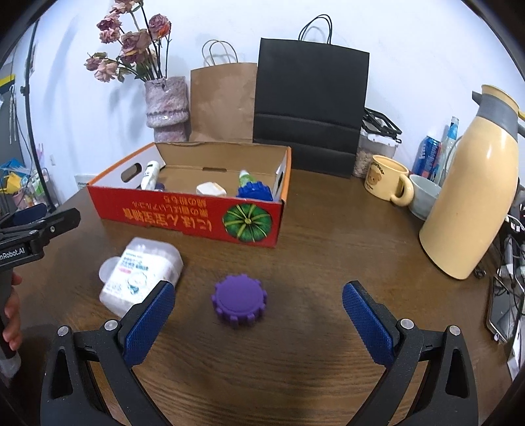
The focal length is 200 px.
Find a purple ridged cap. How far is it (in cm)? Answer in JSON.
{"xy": [240, 300], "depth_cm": 17.6}
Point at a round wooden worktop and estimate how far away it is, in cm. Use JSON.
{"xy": [328, 255], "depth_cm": 24.9}
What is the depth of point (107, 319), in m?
0.151
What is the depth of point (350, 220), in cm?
31.3
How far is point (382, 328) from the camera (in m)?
0.063
